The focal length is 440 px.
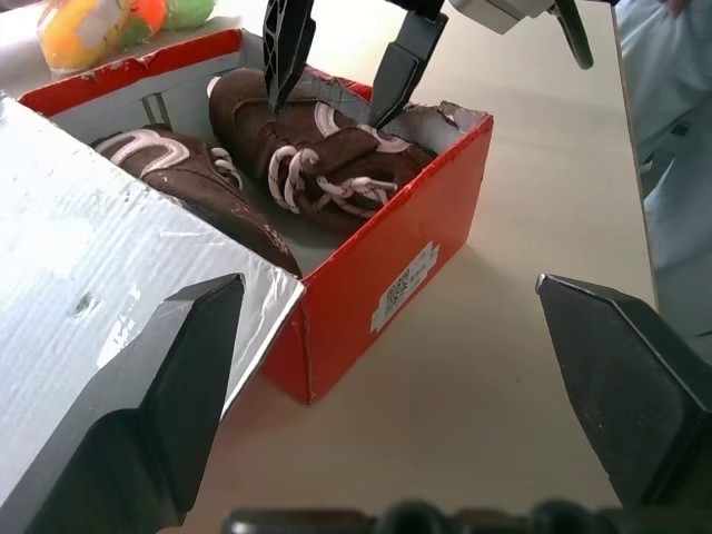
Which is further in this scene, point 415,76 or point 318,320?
point 415,76

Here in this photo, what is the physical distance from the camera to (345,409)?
17.6 centimetres

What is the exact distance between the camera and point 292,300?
10.8 cm

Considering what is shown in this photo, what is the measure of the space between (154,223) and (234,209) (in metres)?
0.029

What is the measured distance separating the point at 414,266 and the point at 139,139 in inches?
5.04

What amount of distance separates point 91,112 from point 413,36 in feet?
0.537

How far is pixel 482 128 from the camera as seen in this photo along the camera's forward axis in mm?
180

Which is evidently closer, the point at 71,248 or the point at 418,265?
the point at 71,248

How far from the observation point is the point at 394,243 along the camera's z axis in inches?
6.05

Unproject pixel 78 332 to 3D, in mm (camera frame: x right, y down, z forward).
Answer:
(-79, 18, 125)

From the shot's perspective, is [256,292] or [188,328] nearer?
[188,328]

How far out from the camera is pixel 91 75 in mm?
205

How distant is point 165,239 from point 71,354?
0.136 ft

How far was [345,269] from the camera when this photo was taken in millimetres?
131

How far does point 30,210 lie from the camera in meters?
0.148

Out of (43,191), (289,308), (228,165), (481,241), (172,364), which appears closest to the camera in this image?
(172,364)

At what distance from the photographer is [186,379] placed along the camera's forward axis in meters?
0.070

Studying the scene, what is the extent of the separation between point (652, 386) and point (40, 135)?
0.653ft

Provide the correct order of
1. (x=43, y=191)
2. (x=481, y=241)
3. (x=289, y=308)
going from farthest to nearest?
1. (x=481, y=241)
2. (x=43, y=191)
3. (x=289, y=308)

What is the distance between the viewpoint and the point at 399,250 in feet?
0.529

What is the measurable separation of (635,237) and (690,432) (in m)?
0.219

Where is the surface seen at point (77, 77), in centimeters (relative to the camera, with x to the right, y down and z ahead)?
(-12.9, -8.9, 20.1)

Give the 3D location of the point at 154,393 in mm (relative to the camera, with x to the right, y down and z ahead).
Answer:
(-28, 17, 61)
